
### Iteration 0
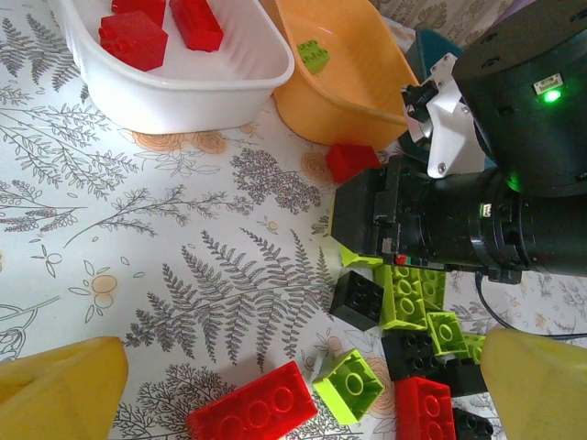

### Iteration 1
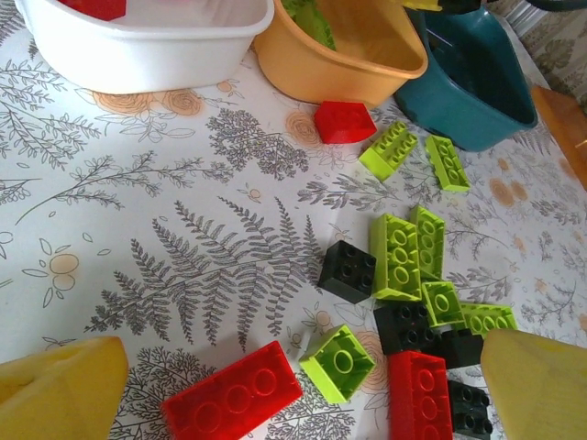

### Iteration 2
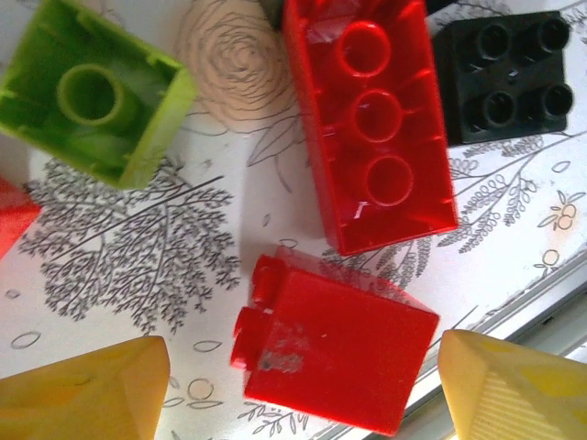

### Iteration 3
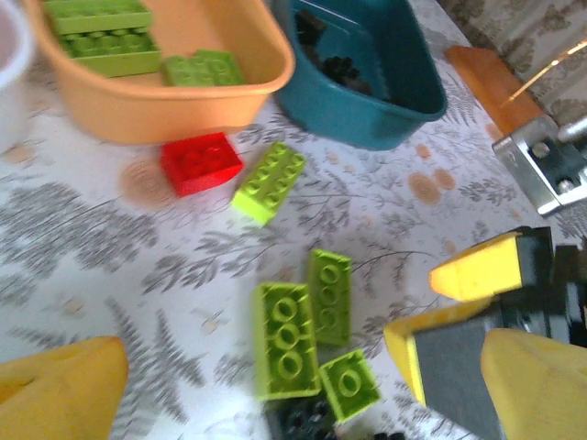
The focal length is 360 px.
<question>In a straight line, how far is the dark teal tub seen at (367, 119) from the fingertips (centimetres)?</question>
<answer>25.3 cm.</answer>
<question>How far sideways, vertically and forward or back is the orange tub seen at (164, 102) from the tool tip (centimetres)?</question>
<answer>About 8.0 cm left, 4.3 cm up and 14.9 cm forward.</answer>
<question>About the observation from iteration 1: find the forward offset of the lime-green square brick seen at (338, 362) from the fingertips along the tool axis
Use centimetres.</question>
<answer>8.6 cm from the fingertips.</answer>
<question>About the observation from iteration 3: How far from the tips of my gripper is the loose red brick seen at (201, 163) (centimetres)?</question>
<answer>roughly 17.9 cm</answer>
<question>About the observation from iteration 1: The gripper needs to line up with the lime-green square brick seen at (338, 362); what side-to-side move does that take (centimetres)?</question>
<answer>Around 2.3 cm right.</answer>
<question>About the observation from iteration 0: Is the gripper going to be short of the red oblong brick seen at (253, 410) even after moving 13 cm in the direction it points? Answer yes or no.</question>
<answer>No</answer>
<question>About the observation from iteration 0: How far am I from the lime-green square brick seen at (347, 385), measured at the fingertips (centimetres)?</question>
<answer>Close to 15.5 cm.</answer>
